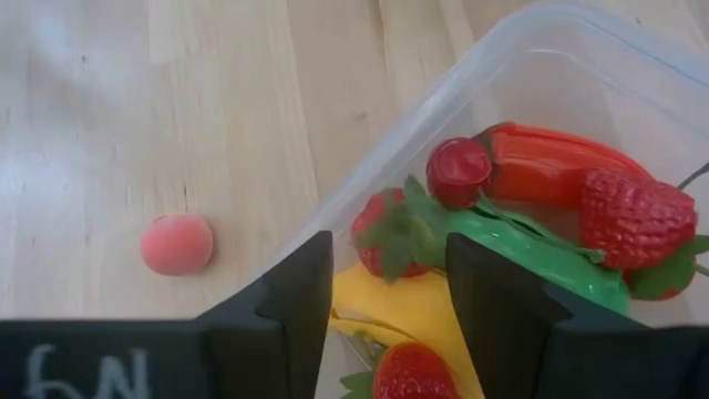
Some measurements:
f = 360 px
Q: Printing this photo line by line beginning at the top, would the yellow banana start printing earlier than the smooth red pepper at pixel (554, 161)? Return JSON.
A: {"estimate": "no"}
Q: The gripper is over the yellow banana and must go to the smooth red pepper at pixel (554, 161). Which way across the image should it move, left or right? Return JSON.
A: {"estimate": "right"}
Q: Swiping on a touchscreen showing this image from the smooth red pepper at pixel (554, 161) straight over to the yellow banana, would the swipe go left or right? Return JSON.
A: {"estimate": "left"}
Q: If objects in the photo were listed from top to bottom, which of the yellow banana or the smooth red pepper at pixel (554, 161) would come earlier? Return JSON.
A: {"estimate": "the smooth red pepper"}
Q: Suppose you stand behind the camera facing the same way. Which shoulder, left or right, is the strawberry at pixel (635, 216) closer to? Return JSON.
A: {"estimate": "right"}
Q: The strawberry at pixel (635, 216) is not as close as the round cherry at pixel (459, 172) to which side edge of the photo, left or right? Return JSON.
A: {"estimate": "left"}
